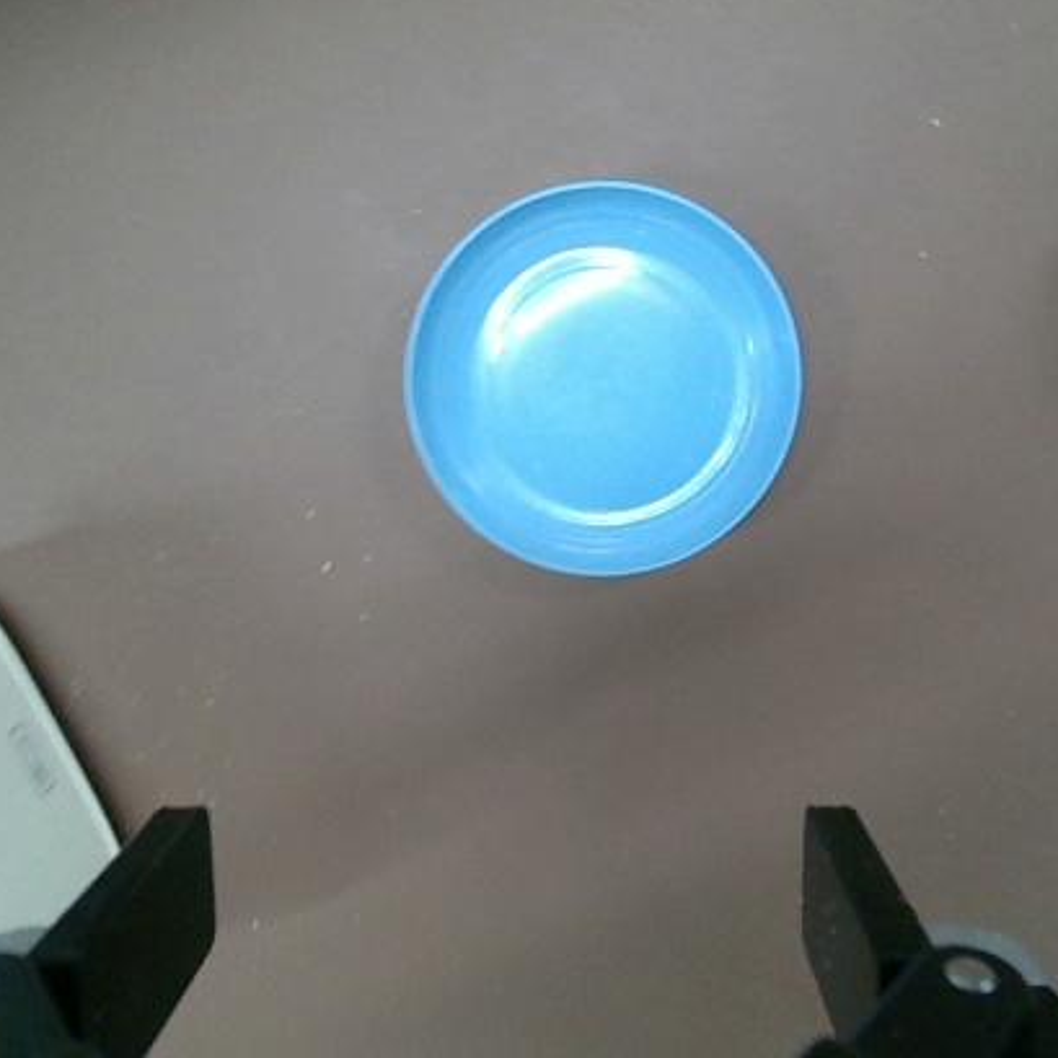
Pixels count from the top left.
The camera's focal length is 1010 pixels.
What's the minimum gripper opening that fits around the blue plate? I'd say 7.8 inches.
